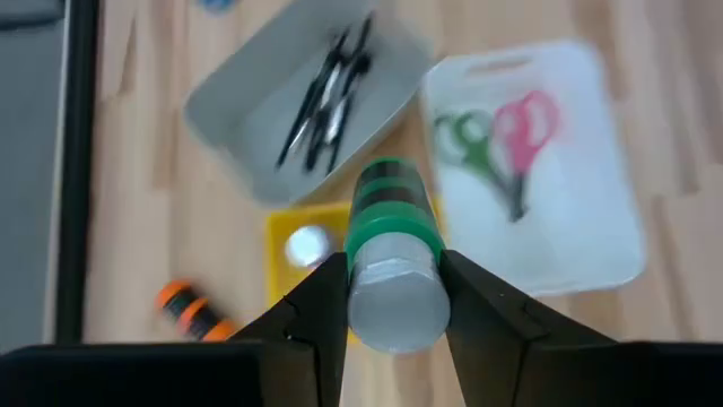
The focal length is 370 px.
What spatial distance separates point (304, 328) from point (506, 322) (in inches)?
1.40

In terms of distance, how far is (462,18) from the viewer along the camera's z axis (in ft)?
1.290

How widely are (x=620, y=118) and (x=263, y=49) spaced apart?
35.5 cm

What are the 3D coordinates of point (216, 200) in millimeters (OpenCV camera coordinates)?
(-158, -7, 390)

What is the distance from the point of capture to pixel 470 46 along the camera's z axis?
15.25 inches

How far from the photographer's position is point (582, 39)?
0.376 metres

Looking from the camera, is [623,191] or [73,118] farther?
[73,118]

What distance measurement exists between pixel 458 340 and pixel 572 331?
0.097ft

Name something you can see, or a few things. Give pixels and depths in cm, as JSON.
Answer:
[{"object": "green paint bottle", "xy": [392, 242], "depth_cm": 10.2}]

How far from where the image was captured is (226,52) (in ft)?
1.366

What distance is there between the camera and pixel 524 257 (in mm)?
346

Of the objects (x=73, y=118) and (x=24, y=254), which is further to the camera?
(x=24, y=254)

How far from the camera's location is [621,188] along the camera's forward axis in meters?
0.275

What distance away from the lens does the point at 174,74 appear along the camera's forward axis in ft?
1.375

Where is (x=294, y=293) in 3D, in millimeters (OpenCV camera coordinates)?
(-14, 18, 76)

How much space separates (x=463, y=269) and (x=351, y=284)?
0.092 ft

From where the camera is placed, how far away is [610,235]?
297 millimetres

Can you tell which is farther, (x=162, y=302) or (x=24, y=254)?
(x=24, y=254)
